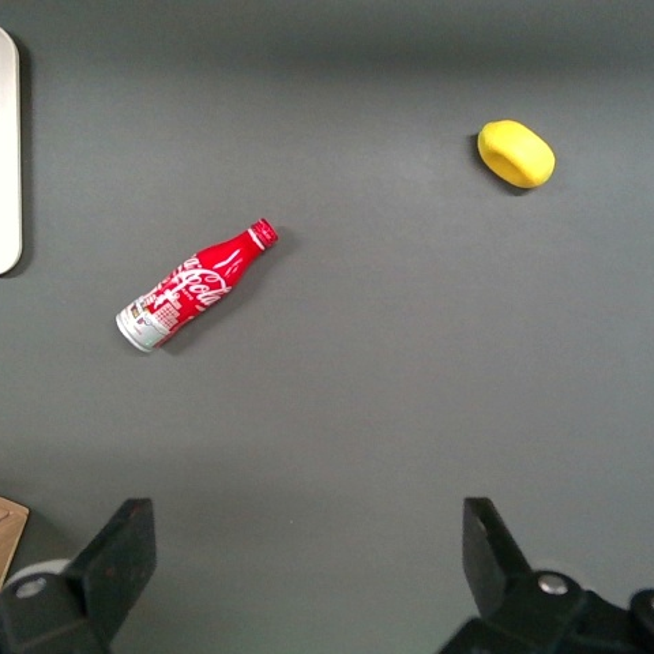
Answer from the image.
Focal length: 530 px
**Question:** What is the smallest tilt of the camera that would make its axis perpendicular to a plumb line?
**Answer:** 86 deg

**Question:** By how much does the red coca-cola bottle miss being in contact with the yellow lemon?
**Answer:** 228 mm

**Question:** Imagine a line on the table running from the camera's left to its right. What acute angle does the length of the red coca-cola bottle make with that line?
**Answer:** 37 deg

